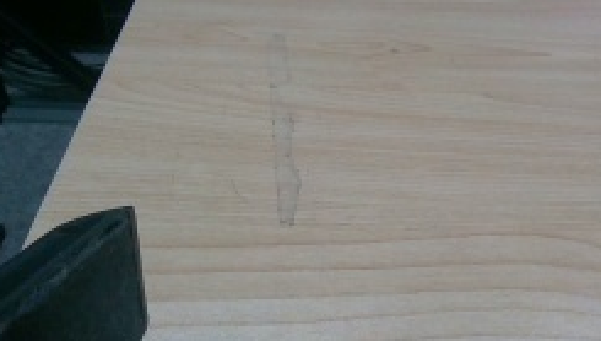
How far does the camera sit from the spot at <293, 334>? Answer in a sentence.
Relative to the camera, the spot at <293, 334> sits at a depth of 14.7 cm.

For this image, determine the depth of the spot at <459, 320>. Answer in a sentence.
Judging by eye, the spot at <459, 320> is 15.2 cm from the camera.

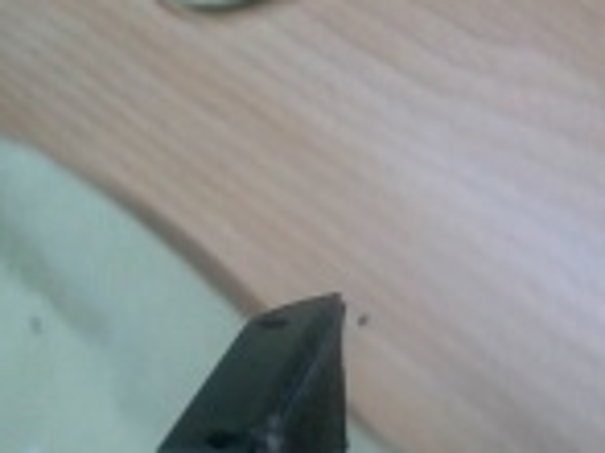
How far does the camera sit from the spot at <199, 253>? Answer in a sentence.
Relative to the camera, the spot at <199, 253> sits at a depth of 20.7 cm.

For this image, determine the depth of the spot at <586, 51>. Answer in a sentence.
Judging by eye, the spot at <586, 51> is 20.6 cm from the camera.

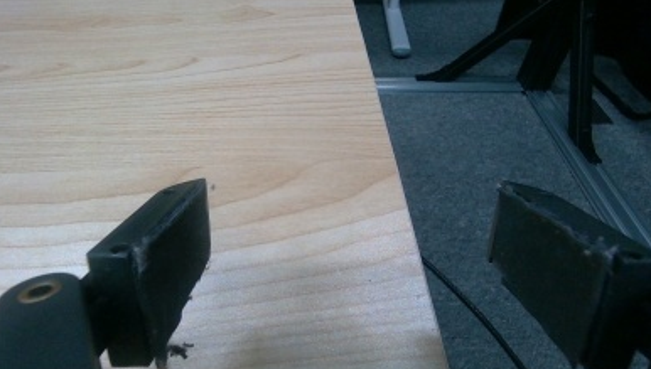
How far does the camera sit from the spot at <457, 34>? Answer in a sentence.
Relative to the camera, the spot at <457, 34> sits at a depth of 162.2 cm.

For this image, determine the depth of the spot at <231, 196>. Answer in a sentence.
Judging by eye, the spot at <231, 196> is 15.7 cm from the camera.

